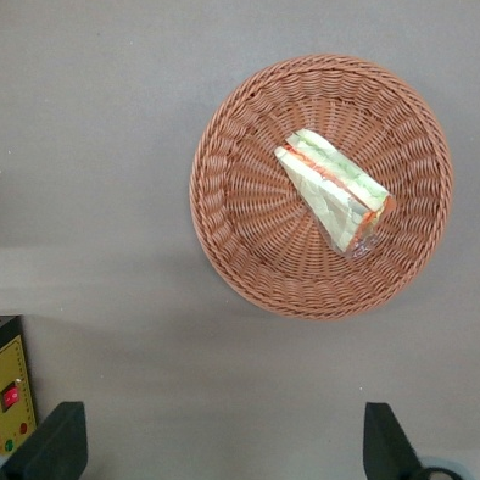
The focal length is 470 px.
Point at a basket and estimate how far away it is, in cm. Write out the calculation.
Pixel: (236, 222)
Opposite edges: (321, 55), (321, 318)
Size in the image = 318 − 55 = 263 px
Actual size ≈ 29.0 cm
Distance from the camera = focal length × actual size / size in the image = 470 × 29.0 / 263 = 51.8 cm
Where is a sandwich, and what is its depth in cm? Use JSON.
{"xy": [335, 193], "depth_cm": 47.2}
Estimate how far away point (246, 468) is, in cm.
66.1
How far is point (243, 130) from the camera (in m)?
0.545
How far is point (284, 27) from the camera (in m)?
0.536
